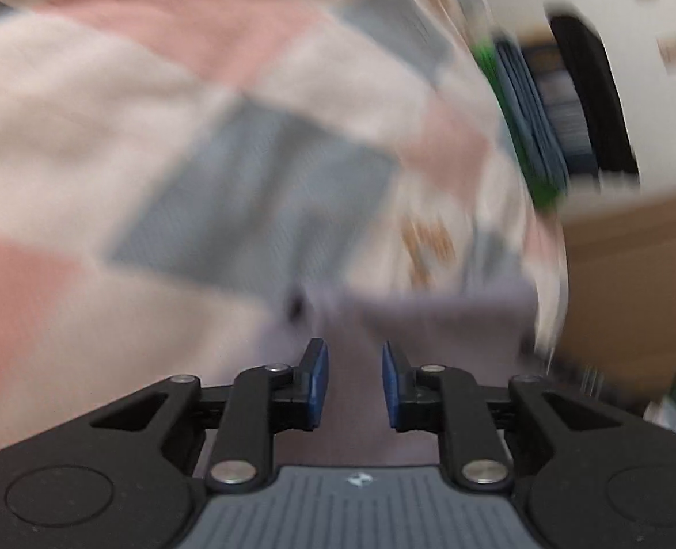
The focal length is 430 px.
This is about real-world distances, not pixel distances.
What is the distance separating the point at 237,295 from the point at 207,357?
0.120ft

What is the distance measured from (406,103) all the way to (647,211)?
133.6 centimetres

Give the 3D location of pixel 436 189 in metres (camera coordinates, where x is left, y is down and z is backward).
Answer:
(-0.087, -0.075, -0.365)

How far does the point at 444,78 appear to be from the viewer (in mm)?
444

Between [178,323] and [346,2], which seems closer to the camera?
[178,323]

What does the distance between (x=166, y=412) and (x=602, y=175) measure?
687 mm

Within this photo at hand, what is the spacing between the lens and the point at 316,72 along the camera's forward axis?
11.31 inches

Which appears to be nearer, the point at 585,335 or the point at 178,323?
the point at 178,323

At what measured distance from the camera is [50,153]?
0.467ft

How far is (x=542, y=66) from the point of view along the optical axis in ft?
1.726

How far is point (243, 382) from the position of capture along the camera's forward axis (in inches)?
3.82

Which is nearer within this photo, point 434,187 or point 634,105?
point 434,187

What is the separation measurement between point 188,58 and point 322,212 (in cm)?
12.6

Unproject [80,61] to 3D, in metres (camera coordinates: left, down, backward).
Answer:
(0.126, -0.099, -0.160)

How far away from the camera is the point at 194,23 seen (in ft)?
0.737

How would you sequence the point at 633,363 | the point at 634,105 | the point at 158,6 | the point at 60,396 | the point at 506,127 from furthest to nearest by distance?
the point at 633,363, the point at 634,105, the point at 506,127, the point at 158,6, the point at 60,396

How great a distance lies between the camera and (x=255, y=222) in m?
0.225

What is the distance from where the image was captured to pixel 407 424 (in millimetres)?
98

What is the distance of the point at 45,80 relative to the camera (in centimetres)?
14.5

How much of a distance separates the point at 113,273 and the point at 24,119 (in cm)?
7.8

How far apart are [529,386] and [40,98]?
0.208 metres

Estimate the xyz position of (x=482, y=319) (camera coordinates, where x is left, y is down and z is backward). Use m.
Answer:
(-0.113, 0.036, -0.324)

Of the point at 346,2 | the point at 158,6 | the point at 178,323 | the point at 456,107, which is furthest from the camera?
the point at 456,107
